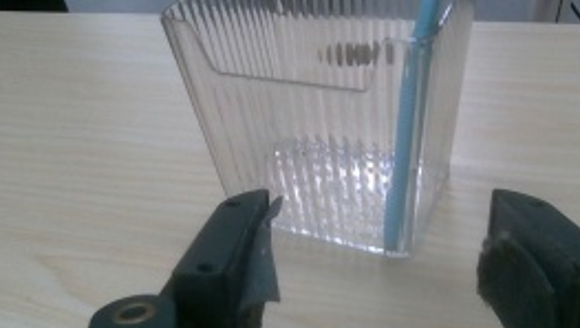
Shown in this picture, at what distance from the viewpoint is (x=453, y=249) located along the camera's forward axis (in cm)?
21.4

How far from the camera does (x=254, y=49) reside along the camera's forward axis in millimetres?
249

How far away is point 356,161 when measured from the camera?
186mm

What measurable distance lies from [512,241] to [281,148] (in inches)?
5.11

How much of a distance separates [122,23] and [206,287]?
0.515 m

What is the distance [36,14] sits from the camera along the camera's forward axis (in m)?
0.580

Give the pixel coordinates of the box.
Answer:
(334, 95)

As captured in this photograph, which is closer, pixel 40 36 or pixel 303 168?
pixel 303 168

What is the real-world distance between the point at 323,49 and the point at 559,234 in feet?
0.672

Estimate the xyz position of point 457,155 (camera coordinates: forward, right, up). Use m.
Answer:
(0.273, 0.098, 0.005)

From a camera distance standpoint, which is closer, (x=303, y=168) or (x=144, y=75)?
(x=303, y=168)

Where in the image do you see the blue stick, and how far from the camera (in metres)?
(413,95), 0.159 metres

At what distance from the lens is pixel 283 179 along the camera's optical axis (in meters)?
0.215

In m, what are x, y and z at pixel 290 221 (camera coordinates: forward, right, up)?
(0.233, 0.001, -0.028)

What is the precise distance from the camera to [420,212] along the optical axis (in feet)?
0.680

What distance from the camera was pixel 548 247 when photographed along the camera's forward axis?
7.3 cm

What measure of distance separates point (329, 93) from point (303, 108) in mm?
15

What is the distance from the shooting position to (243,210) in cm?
9.4

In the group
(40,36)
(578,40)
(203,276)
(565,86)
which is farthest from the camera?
(40,36)
